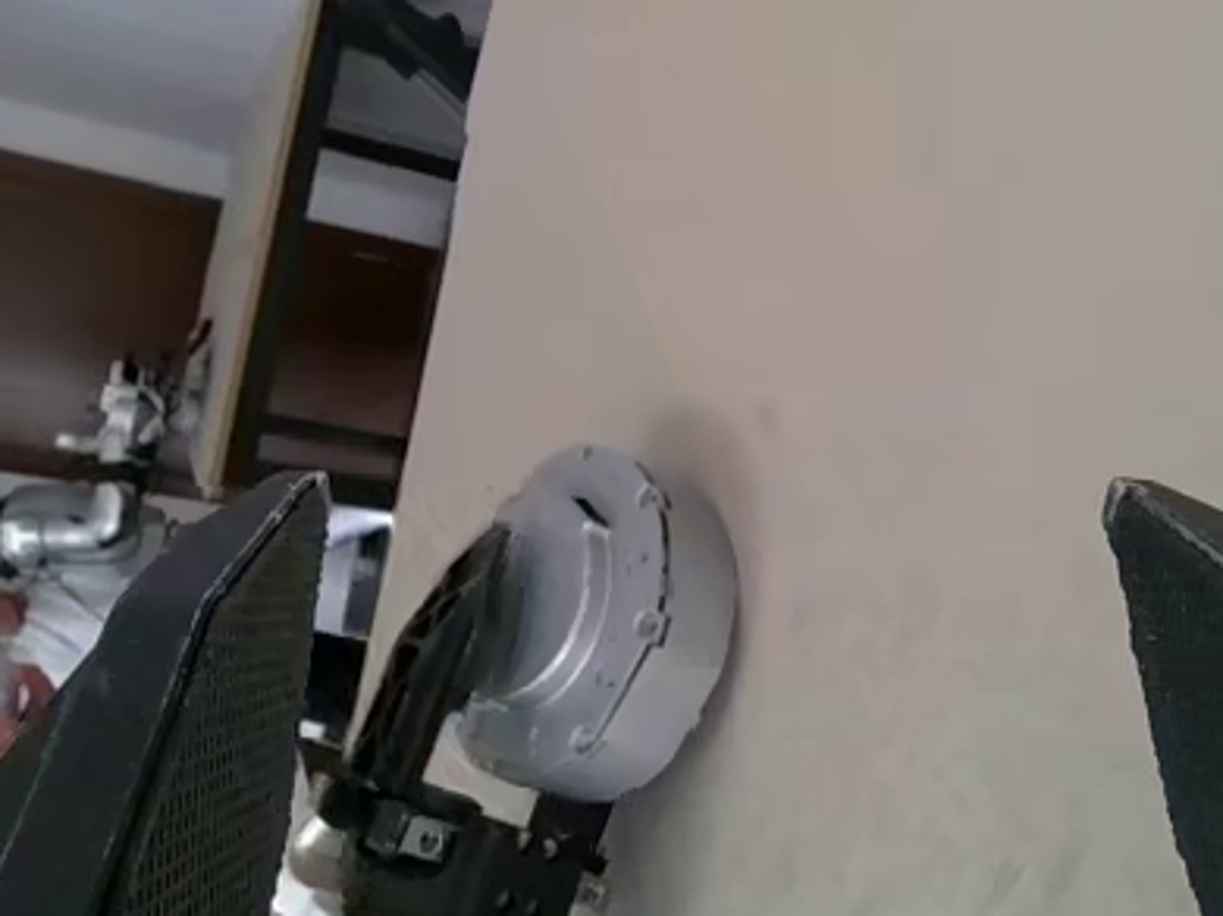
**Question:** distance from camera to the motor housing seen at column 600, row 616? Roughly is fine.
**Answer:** 12 in

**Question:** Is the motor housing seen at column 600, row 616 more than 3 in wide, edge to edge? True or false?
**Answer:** false

